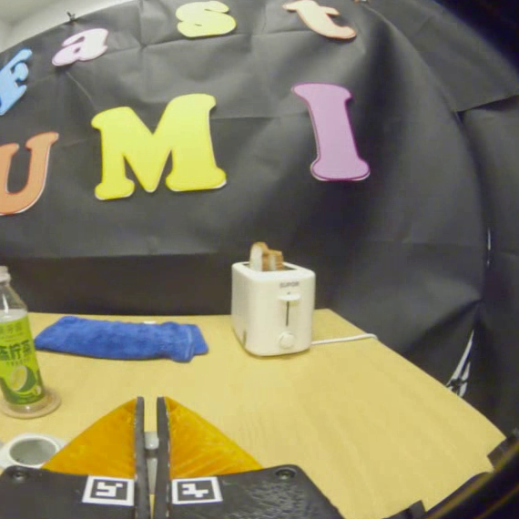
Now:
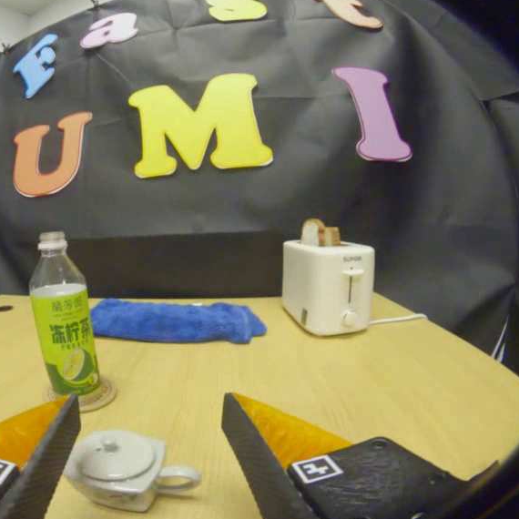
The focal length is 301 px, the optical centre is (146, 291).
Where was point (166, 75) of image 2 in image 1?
[128, 95]
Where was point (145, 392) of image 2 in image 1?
[83, 406]
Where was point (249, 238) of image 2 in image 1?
[202, 258]
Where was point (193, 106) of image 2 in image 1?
[152, 129]
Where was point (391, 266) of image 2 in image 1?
[345, 284]
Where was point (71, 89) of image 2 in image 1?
[40, 108]
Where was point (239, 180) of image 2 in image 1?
[193, 202]
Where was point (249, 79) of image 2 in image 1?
[208, 100]
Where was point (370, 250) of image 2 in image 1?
[310, 275]
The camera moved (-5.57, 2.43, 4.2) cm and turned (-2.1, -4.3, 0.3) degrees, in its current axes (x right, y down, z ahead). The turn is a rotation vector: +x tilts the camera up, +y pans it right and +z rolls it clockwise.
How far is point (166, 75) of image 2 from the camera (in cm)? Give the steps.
In image 1: (128, 95)
Lens distortion: too large to triangulate
Depth: about 65.3 cm
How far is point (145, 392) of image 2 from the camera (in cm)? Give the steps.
In image 1: (83, 406)
Lens distortion: too large to triangulate
Depth: about 34.7 cm
